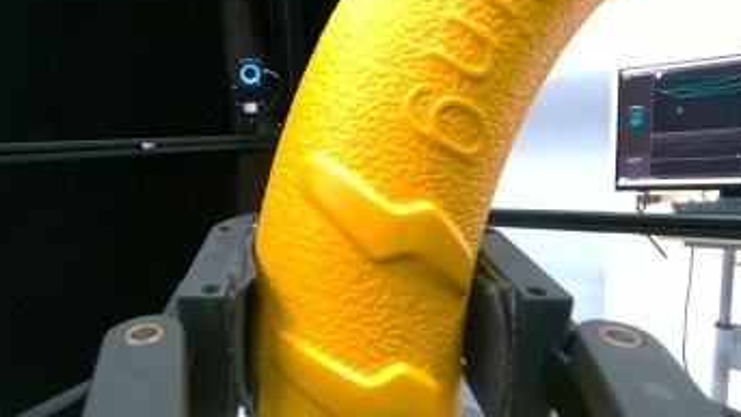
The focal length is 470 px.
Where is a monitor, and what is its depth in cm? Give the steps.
Position in the image: (692, 104)
Edge pixels: (693, 61), (693, 189)
Span in pixels = 189 - 61 = 128 px
Real span ~ 34.1 cm
Distance from the camera = focal length * real span / span in pixels = 470 * 34.1 / 128 = 125.2 cm
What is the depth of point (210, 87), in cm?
127.2
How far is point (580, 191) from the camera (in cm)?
147.1
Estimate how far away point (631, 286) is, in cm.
150.2
